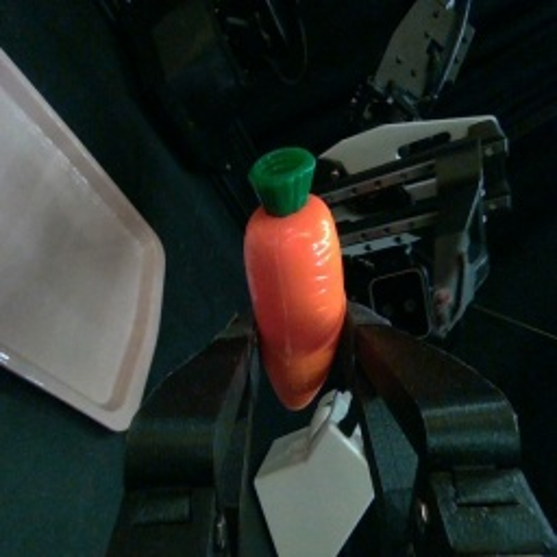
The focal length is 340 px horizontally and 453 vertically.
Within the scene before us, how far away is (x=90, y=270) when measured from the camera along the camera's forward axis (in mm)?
258

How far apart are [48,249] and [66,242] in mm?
16

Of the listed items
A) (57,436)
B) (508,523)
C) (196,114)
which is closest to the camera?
(508,523)

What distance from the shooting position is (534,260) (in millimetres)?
564

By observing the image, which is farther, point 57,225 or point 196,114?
point 196,114

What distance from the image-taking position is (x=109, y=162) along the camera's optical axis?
1.071 feet

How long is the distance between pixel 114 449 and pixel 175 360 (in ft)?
0.305

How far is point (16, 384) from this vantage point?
18.6cm

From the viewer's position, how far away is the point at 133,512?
2.75 inches

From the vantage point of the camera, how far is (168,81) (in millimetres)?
457

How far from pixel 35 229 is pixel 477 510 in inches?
10.44

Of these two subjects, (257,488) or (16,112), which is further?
(257,488)

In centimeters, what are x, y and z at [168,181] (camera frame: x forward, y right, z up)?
(41.9, -13.5, 9.0)

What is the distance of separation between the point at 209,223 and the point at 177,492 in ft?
1.429

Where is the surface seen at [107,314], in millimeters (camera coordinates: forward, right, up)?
(259, -130, -20)

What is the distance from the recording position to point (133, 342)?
0.272m

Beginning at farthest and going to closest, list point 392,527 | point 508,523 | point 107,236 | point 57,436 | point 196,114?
point 196,114 > point 107,236 > point 57,436 > point 392,527 > point 508,523

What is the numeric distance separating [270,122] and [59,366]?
0.584 m

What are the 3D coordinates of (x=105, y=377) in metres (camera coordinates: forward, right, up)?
(0.238, -0.121, -0.051)

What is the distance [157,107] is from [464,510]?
0.469 meters

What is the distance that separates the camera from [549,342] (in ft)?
1.660

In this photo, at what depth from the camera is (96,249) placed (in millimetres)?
271

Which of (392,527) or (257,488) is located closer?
(392,527)
